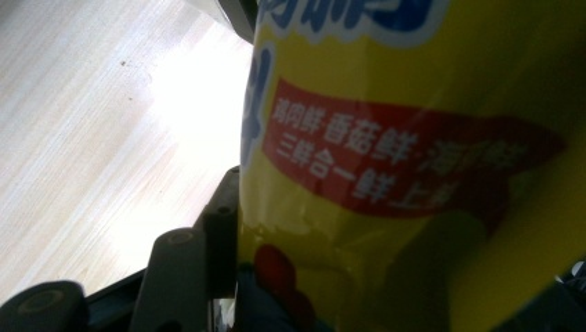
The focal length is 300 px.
Depth estimate for point <64, 122>, please. Report lengths in m.
=> 0.170
How far do you reckon point <64, 122> is from point <89, 123> (m)?
=> 0.015
Along the viewing direction, how far away is point <185, 100> (m)?
=> 0.235
Is point <127, 223> or is point <136, 78> the farther one from the camera?
=> point <127, 223>
Let me know the depth of point <60, 139>. Report lengths in m.
=> 0.174
What's the camera's distance to point <89, 123> (m)?
=> 0.184
Range to point <54, 172> (m)?
=> 0.183
Please compute the straight-line distance between point <127, 223> and point <136, 78>. Report lengths in m.
=> 0.139
